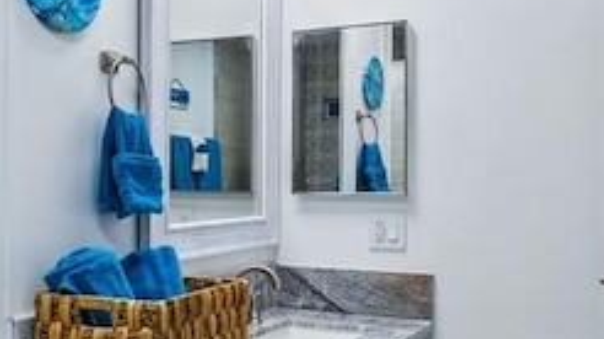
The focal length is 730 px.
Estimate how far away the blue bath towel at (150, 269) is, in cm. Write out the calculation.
Opposite edges: (127, 281), (181, 265)
True span ≈ 13.2 cm
Span in pixels = √((181 - 127)² + (281 - 265)²) = 56 px
Depth = focal length × true span / span in pixels = 730 × 13.2 / 56 = 172.1 cm
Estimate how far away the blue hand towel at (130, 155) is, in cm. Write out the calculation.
Opposite edges: (129, 109), (123, 218)
True span ≈ 26.0 cm
Span in pixels = √((129 - 123)² + (218 - 109)²) = 109 px
Depth = focal length × true span / span in pixels = 730 × 26.0 / 109 = 174.1 cm
